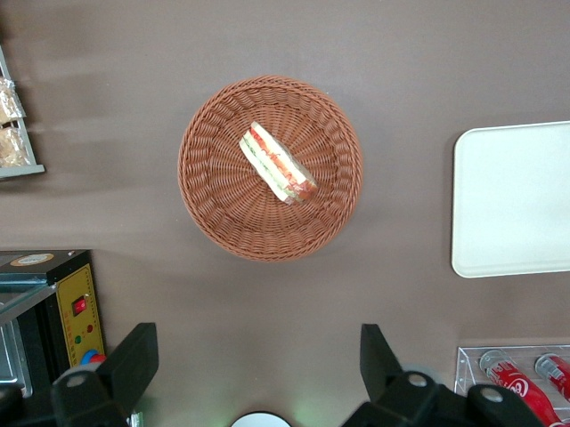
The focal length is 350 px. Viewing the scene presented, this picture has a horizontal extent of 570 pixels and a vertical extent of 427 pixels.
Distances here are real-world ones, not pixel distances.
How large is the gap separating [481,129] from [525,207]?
163 millimetres

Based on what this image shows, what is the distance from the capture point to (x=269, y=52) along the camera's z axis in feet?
1.827

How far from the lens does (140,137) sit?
0.592 meters

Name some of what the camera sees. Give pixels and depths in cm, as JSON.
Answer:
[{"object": "basket", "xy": [214, 208], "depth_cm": 59.8}]

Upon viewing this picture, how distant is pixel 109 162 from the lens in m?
0.603

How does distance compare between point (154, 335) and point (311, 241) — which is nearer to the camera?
point (154, 335)

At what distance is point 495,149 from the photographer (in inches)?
22.88

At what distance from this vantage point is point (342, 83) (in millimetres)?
565

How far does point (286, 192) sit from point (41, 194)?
462mm

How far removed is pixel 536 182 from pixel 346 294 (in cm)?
38.3

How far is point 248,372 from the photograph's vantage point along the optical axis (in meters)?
0.692

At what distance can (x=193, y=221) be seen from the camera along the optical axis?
0.624 m

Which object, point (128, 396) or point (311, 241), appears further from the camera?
point (311, 241)

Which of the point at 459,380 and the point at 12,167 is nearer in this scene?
the point at 12,167

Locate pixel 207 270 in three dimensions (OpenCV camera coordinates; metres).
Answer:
(-0.148, 0.098, 0.645)

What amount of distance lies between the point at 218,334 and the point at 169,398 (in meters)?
0.186

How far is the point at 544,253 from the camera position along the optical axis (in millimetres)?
622

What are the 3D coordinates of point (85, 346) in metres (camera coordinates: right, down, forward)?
(-0.359, 0.229, 0.612)
